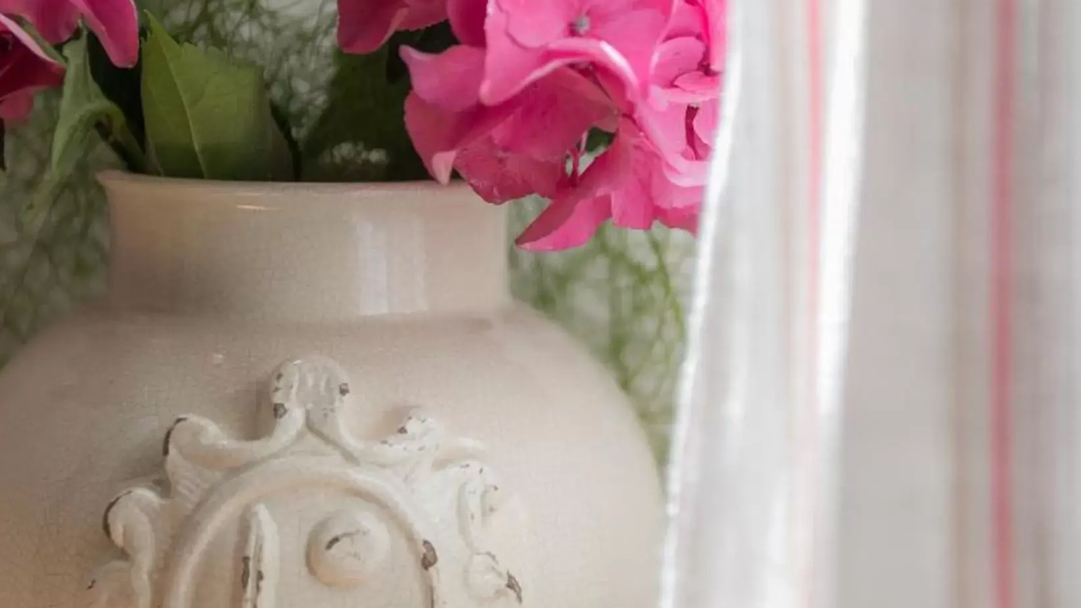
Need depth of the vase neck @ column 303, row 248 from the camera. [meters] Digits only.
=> 0.74
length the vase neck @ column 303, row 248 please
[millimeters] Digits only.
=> 108
